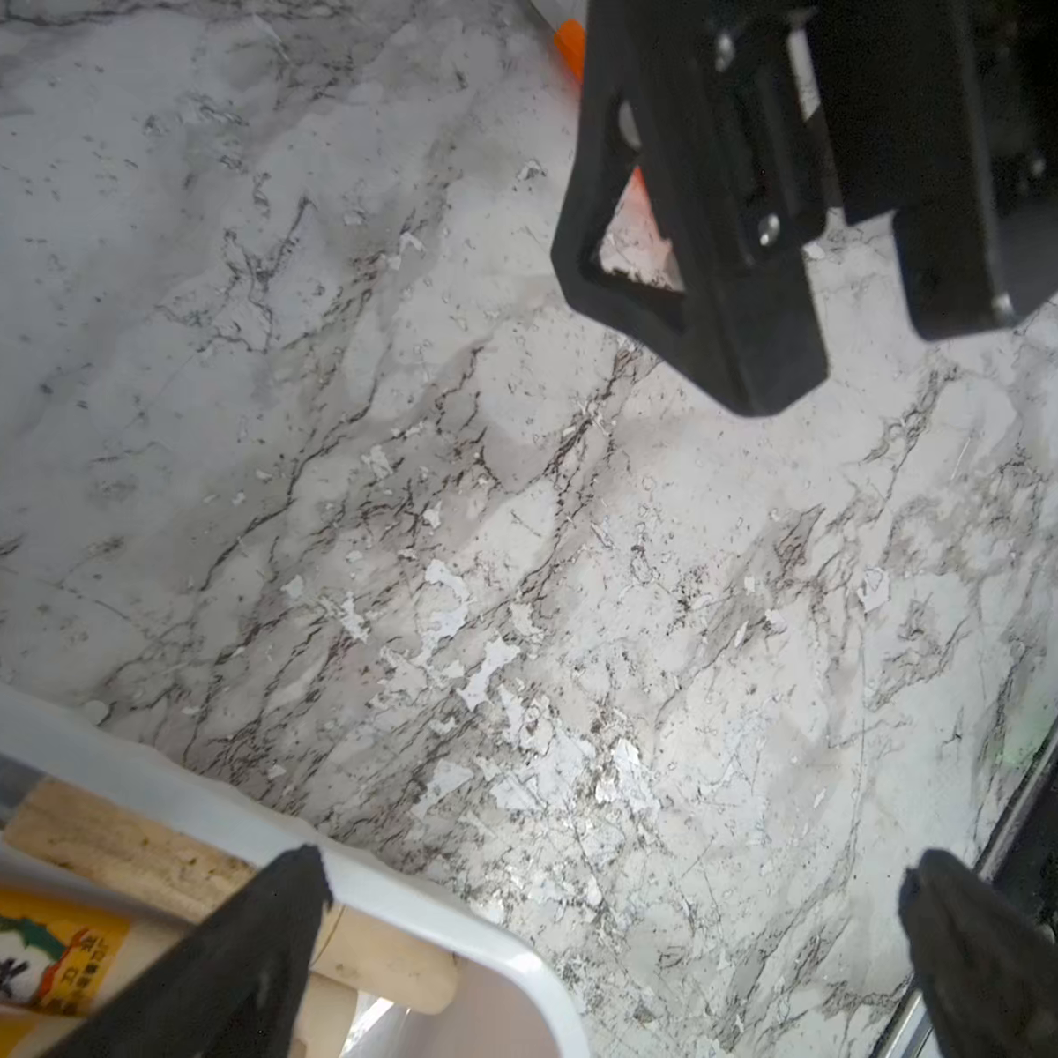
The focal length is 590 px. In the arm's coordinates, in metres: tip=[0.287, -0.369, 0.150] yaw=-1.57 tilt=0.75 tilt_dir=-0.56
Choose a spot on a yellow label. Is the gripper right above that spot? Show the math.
Yellow label: at (11, 964)
Going straight down, the gripper lands at: (437, 739)
Gap right in the image: about -0.105 m
Gap up in the image: about -0.040 m
Image right, in the arm's axes = (cos(yaw), sin(yaw)) = (cos(-1.57), sin(-1.57)) = (0.001, -1.000)
Image up, in the arm's axes = (-sin(yaw), cos(yaw)) = (1.000, 0.001)
Move = gap right * image right + gap up * image up = -0.105 * (0.001, -1.000) + (-0.040) * (1.000, 0.001) = (-0.040, 0.105) m
Goal = tip + move = (0.287, -0.369) + (-0.040, 0.105) = (0.247, -0.264) m
Length of the move = sqrt((-0.040)^2 + 0.105^2) = 0.112 m
Lined up (within 0.02 m)? 0.112 >= 0.02, so no
